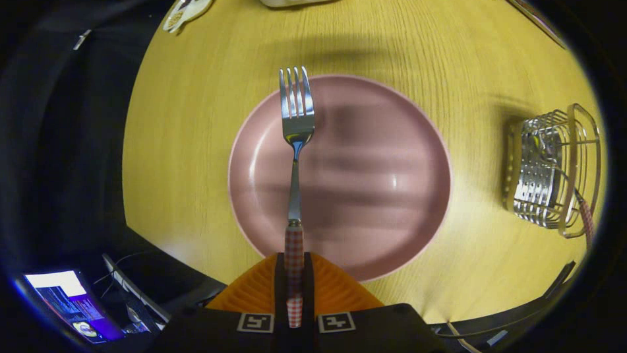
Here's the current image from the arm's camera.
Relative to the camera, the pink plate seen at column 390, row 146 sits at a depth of 0.19 m.
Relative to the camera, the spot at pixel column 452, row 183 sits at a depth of 0.15 m.
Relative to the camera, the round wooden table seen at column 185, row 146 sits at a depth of 0.29 m.
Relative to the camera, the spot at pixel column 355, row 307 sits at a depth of 0.08 m.
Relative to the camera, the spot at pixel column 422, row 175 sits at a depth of 0.18 m.
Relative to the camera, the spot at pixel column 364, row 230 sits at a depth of 0.20 m.
